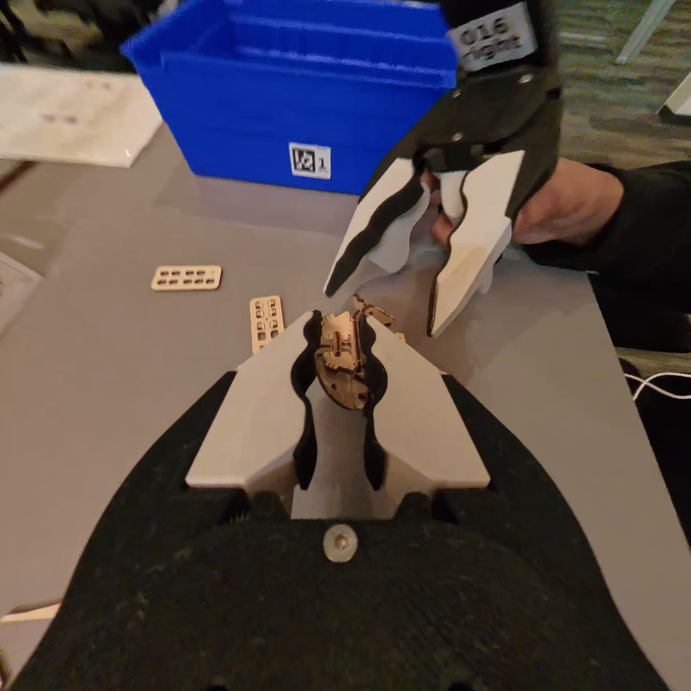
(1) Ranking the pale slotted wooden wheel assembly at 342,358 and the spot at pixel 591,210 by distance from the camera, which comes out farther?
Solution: the spot at pixel 591,210
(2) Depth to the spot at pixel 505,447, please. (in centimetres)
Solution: about 7.1 cm
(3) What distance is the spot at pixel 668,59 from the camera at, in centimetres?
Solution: about 260.1 cm
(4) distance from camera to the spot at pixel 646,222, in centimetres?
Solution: about 22.1 cm
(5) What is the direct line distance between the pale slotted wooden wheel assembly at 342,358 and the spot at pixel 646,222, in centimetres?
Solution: about 26.6 cm
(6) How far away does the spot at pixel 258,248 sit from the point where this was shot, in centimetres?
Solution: about 27.1 cm
